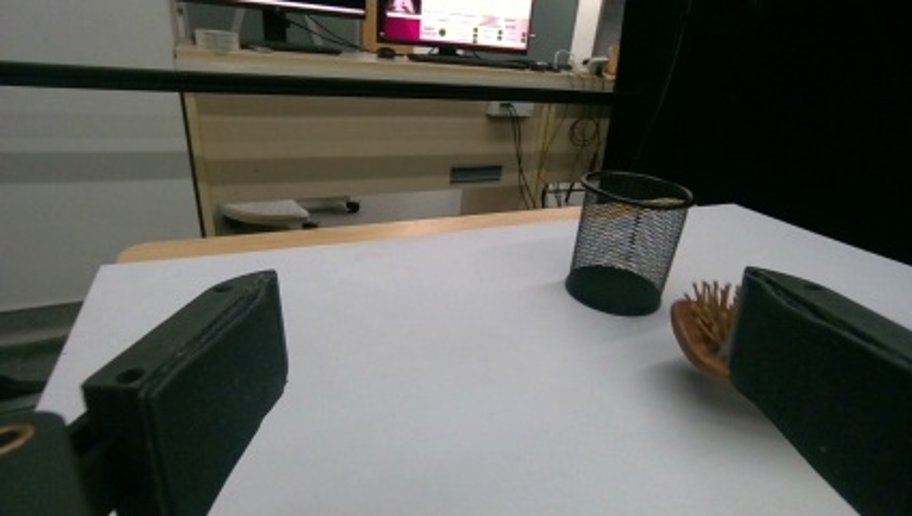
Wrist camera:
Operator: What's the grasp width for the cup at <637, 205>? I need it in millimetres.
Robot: About 76 millimetres
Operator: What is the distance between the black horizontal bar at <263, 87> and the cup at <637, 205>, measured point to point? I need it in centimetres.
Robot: About 94.2 centimetres
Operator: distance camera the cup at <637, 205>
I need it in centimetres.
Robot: About 33.9 centimetres
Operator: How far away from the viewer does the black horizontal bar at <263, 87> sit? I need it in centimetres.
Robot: About 102.0 centimetres
